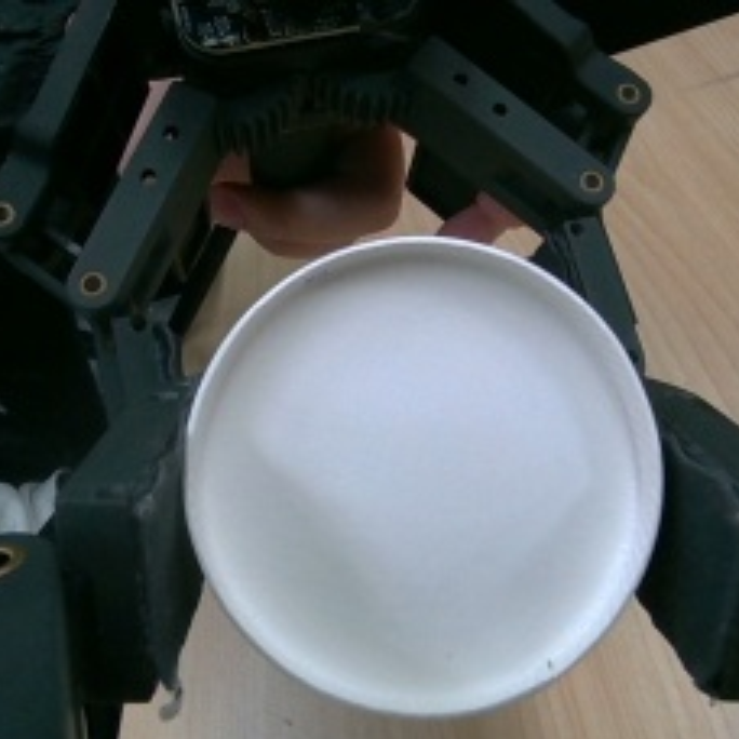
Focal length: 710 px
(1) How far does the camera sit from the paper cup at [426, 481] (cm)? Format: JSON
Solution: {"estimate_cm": 8.0}
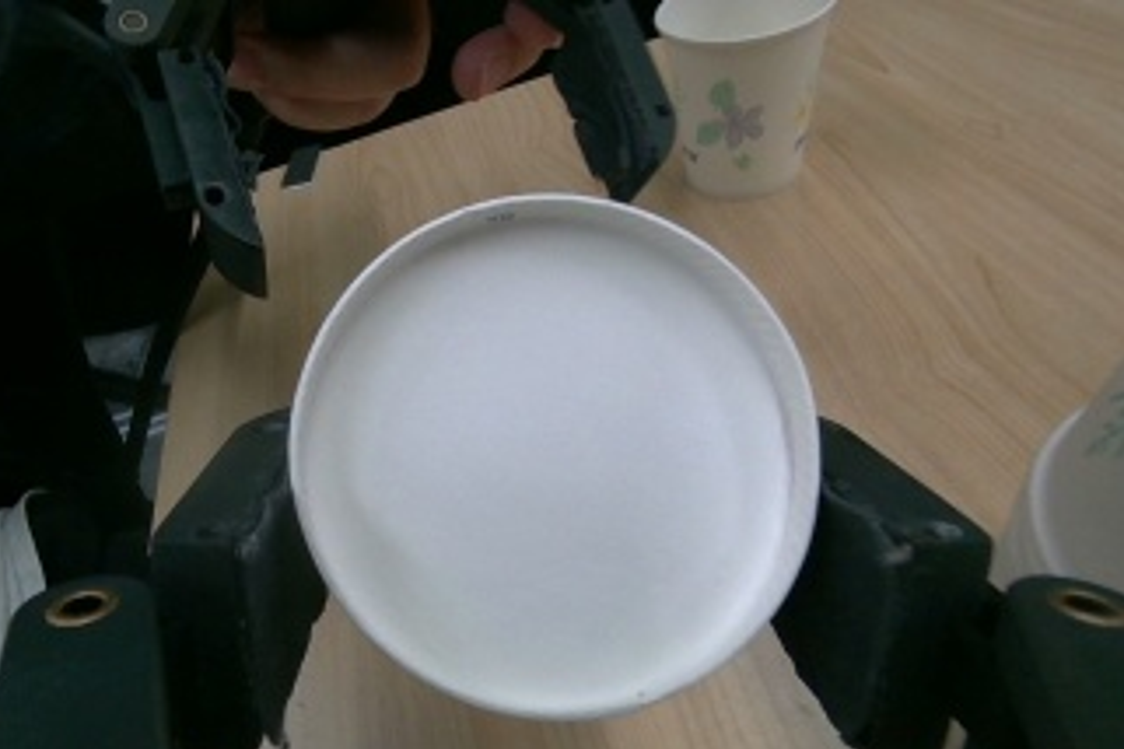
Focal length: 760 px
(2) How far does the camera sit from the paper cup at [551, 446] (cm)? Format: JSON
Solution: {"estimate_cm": 7.6}
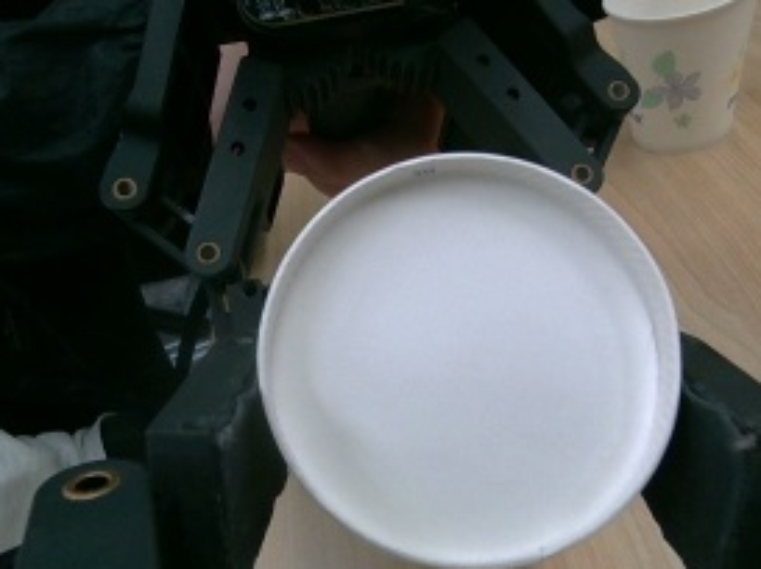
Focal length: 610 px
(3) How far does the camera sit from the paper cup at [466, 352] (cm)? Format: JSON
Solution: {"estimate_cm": 7.7}
